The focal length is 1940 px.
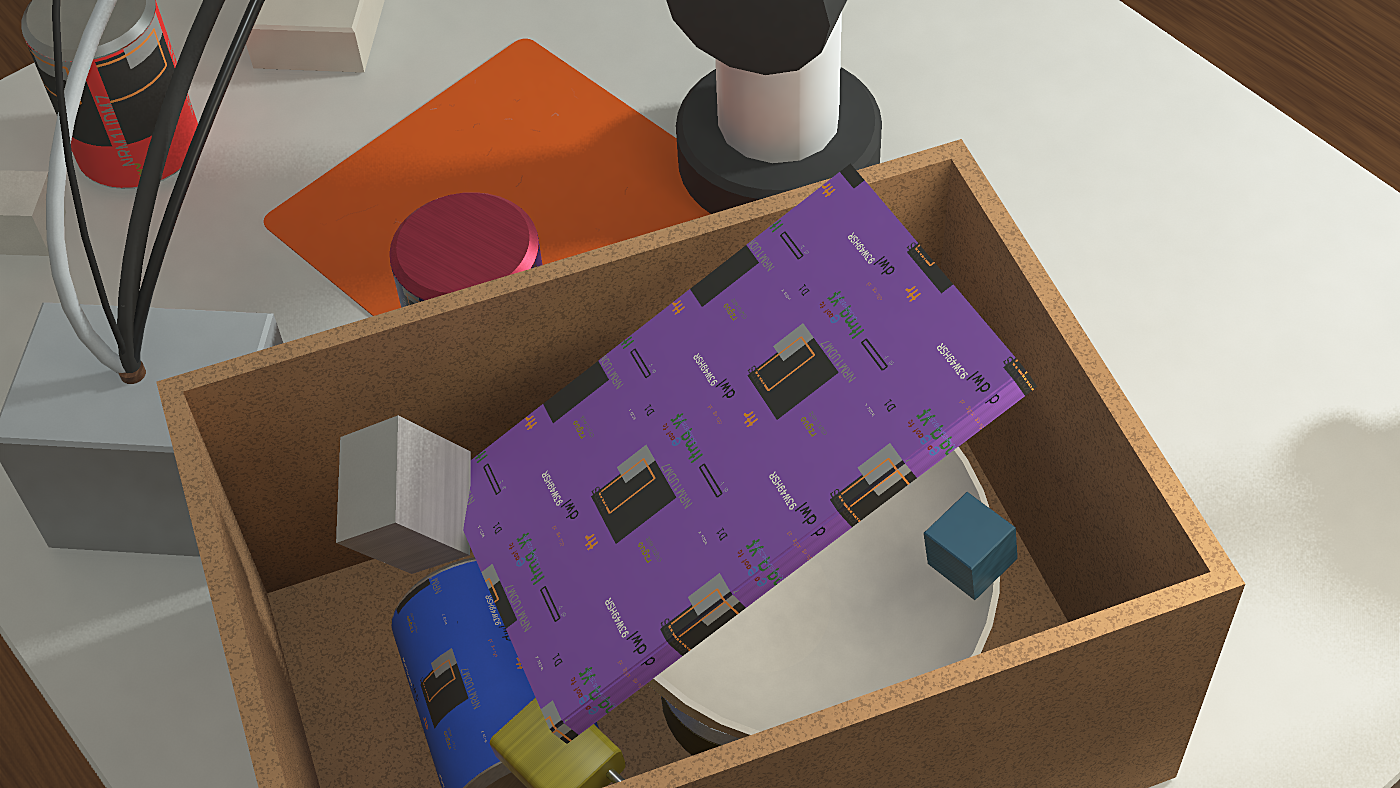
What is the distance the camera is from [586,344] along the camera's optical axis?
90.3 centimetres

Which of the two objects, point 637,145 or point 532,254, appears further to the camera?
point 637,145

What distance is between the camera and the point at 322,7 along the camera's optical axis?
117.4cm

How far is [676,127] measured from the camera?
1107 millimetres

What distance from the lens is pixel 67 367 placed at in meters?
0.936

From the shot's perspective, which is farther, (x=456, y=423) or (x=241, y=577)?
(x=456, y=423)

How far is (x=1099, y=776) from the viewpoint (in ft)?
2.800

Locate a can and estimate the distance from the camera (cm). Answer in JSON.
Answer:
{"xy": [113, 86], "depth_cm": 107.2}

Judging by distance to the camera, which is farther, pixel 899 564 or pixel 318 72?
pixel 318 72

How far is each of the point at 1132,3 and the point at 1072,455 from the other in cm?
159.1

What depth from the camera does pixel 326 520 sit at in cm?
93.5

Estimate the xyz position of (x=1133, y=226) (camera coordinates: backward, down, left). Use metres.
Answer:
(-1.093, -0.095, -0.245)

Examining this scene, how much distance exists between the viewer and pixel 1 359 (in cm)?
106.5

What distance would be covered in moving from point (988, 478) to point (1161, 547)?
19.5 centimetres

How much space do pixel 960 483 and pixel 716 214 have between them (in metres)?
0.165

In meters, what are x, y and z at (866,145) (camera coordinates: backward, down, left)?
(-1.088, -0.140, -0.094)

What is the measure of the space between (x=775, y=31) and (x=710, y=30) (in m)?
0.037

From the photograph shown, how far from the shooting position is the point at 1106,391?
0.811 m
